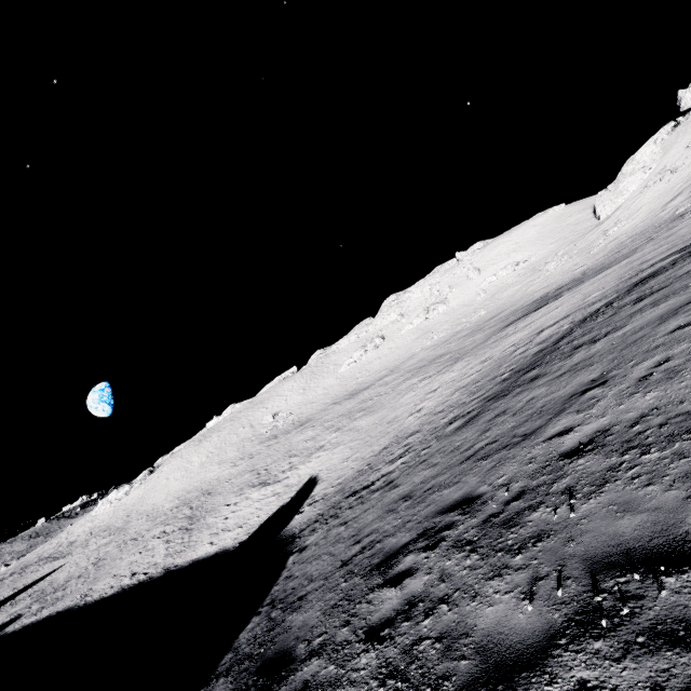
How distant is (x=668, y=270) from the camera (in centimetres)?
1451

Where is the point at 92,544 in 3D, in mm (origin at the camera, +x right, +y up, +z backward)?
(-39938, -31423, -54500)

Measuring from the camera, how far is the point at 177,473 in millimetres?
66875

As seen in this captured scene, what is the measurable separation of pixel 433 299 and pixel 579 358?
224 ft

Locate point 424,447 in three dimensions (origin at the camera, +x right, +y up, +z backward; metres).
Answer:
(3.63, -4.67, -15.81)

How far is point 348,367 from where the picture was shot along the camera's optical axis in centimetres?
7506

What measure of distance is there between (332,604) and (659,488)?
568 cm

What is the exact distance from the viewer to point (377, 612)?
5.07 metres

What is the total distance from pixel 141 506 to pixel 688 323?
245ft

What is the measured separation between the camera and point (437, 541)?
5.91 metres

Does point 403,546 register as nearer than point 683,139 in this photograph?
Yes

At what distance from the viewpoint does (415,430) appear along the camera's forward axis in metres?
22.3

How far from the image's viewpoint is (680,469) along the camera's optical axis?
3.76 m

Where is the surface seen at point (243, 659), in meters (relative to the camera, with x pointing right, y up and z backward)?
(-2.08, -6.39, -7.04)

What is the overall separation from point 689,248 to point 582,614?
20.6 meters

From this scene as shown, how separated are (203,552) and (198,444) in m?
51.3

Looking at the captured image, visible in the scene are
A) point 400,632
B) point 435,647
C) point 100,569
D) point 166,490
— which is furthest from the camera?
point 166,490

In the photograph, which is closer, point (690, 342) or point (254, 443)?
point (690, 342)

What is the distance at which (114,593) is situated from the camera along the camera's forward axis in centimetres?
2925

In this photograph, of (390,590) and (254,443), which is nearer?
(390,590)

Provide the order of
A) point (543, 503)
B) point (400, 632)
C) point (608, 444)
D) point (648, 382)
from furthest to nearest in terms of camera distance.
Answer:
point (648, 382)
point (608, 444)
point (543, 503)
point (400, 632)

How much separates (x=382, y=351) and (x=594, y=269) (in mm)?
41309

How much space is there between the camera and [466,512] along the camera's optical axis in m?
6.26
